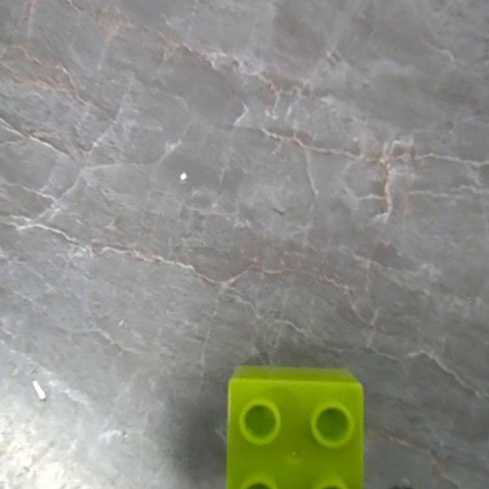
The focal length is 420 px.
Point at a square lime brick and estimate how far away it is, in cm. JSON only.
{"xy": [296, 418], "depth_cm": 9.8}
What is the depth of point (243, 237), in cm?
12.1
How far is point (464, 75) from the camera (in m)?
0.12
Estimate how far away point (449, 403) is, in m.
0.12
